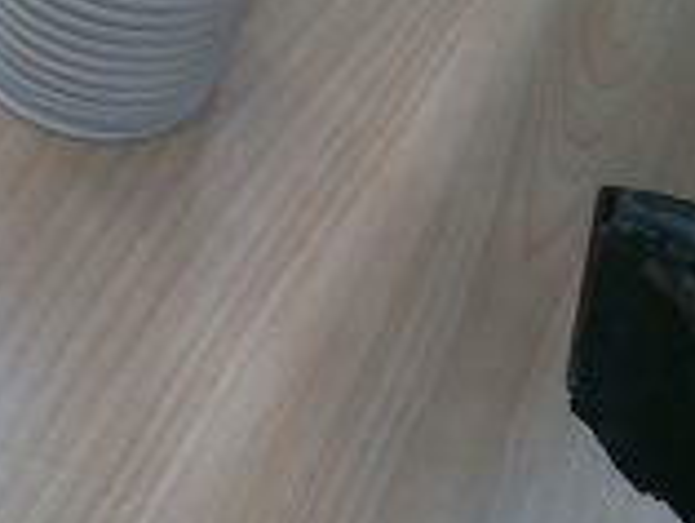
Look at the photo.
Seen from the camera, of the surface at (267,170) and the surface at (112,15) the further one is the surface at (267,170).
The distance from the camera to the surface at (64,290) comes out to 213 millimeters.
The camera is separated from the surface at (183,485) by 202 millimeters.
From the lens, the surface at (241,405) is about 217 millimeters away.
